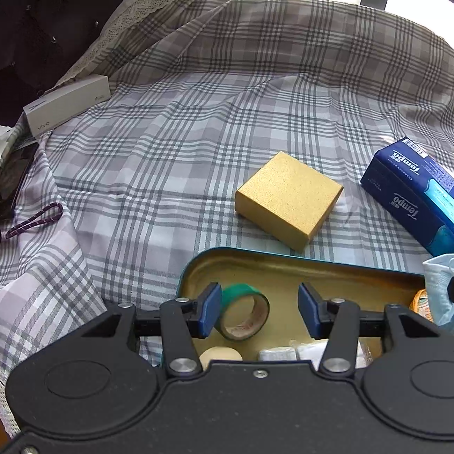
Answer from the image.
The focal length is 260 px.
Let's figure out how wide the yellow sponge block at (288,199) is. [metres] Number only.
0.087
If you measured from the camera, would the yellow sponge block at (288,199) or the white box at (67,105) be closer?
yellow sponge block
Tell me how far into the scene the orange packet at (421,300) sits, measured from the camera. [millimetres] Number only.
211
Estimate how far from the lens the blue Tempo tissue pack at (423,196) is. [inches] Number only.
10.1
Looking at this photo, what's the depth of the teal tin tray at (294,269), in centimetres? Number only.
25.2
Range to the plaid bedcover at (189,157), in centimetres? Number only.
32.3
